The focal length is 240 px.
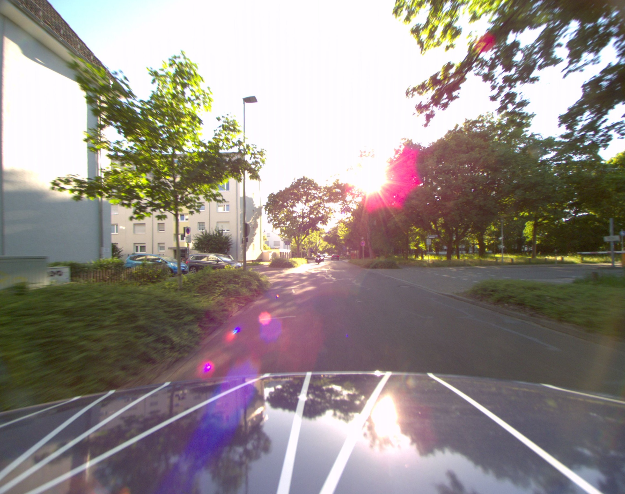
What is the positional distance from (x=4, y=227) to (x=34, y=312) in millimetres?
9182

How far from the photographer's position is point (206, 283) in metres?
7.64

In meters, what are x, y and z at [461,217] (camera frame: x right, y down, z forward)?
(13.09, -2.53, 21.03)

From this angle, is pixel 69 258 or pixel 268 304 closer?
pixel 268 304

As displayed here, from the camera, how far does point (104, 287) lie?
8.31m

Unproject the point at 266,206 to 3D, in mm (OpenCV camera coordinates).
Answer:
(-7241, -6319, 36999)

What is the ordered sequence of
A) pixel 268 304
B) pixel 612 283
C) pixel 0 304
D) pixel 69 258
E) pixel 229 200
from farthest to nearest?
pixel 229 200 > pixel 69 258 > pixel 612 283 > pixel 268 304 > pixel 0 304

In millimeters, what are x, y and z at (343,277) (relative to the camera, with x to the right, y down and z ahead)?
(2040, 2074, 15796)

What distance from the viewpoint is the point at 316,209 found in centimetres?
3927

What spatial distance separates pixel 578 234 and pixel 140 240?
54.1 m

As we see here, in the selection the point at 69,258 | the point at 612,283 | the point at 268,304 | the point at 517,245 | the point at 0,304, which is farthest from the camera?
the point at 517,245

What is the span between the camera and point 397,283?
12.8m

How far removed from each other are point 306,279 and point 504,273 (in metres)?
12.6

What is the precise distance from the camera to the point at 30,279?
3.55 metres

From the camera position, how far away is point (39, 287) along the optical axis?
366 centimetres

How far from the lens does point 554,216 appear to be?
19.8 m

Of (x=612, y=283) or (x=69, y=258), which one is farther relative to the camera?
(x=69, y=258)

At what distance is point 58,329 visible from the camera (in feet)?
9.07

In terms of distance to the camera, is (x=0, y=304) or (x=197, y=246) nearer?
(x=0, y=304)

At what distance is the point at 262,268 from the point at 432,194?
58.1 ft

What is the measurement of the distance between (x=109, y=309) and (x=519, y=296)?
9241mm

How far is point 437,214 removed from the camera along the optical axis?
21240mm

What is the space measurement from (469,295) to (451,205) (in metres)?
16.1
